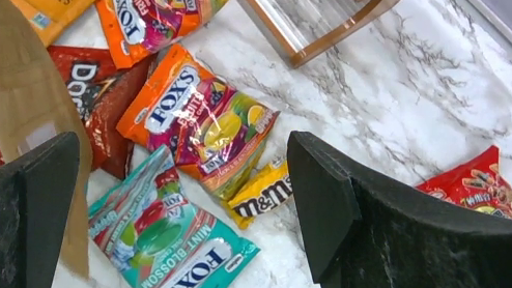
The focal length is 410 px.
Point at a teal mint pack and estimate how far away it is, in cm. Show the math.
Pixel: (177, 256)
Edge pixels: (126, 280), (203, 210)
Apparent span = √((203 - 126)² + (280 - 210)²) = 104 px
Physical span ≈ 11.3 cm
Depth = focal length · physical span / apparent span = 410 · 11.3 / 104 = 44.5 cm
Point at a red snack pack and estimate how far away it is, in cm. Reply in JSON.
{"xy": [475, 186], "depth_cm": 46.5}
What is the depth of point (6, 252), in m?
0.091
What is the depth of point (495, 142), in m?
0.523
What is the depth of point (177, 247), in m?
0.437
